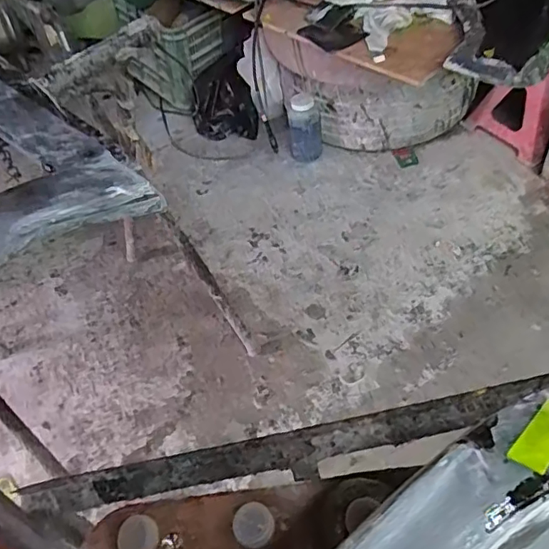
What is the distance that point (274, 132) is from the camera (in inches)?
67.40

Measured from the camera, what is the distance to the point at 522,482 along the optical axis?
263 mm

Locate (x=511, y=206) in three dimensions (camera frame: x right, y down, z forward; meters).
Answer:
(0.625, -0.180, 1.432)

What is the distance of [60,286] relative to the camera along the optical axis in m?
1.485

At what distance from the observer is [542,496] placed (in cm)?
26.2

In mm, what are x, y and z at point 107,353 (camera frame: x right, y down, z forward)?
(-403, 191, 1308)

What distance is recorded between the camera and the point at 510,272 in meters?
1.293

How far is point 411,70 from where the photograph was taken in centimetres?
109.7

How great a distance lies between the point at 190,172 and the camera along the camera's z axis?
1.722 meters

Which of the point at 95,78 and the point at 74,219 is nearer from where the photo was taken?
the point at 74,219

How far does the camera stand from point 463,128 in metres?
1.643

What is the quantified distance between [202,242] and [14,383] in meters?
0.584

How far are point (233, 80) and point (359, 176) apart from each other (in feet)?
1.670

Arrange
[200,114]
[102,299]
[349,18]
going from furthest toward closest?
1. [200,114]
2. [102,299]
3. [349,18]

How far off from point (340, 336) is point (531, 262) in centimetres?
51.0

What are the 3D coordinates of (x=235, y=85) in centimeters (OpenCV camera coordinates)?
(-12.2, -59.1, 170.3)

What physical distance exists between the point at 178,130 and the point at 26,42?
44.23 inches

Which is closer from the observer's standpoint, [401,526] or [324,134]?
[401,526]

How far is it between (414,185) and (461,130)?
0.948 feet

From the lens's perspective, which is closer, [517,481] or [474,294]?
[517,481]

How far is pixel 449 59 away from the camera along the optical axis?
3.364ft

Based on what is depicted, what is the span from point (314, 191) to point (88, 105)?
72.6 centimetres

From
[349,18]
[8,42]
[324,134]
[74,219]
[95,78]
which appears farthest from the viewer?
[8,42]
